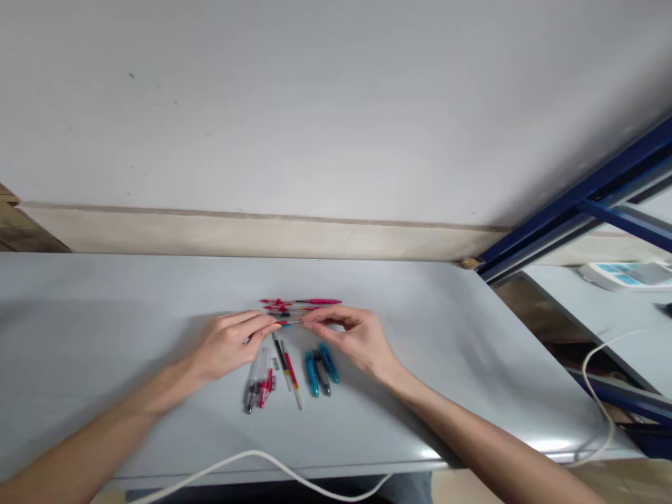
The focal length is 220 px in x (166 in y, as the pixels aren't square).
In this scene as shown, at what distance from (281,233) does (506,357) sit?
0.56 meters

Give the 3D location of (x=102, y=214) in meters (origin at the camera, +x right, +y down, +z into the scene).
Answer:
(-0.431, -0.094, 0.347)

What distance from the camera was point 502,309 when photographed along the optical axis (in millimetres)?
491

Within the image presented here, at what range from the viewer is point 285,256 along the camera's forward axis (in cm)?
47.5

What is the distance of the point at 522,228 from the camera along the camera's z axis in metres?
0.48

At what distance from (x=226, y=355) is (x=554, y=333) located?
1.42 meters

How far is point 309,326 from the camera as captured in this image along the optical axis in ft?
0.95

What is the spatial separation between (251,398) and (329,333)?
0.477ft

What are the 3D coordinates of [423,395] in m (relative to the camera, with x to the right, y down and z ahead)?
(0.090, 0.200, 0.253)

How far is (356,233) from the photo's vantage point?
45.5 centimetres

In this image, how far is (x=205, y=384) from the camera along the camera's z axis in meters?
0.24

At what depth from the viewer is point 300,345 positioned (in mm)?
334

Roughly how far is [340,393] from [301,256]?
0.31 m

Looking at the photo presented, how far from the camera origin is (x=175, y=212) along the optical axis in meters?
0.38

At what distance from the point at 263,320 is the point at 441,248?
41.6 centimetres

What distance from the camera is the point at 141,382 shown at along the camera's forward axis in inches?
8.98

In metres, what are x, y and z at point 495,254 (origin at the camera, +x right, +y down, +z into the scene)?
(0.332, 0.006, 0.531)
